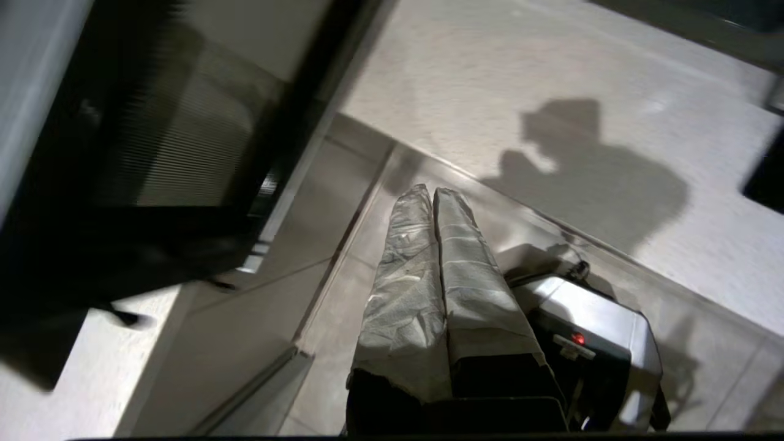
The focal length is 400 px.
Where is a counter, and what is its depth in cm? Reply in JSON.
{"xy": [550, 79], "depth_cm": 38.6}
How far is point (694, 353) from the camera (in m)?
1.090
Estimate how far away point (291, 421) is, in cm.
134.2
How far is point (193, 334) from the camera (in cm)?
57.8
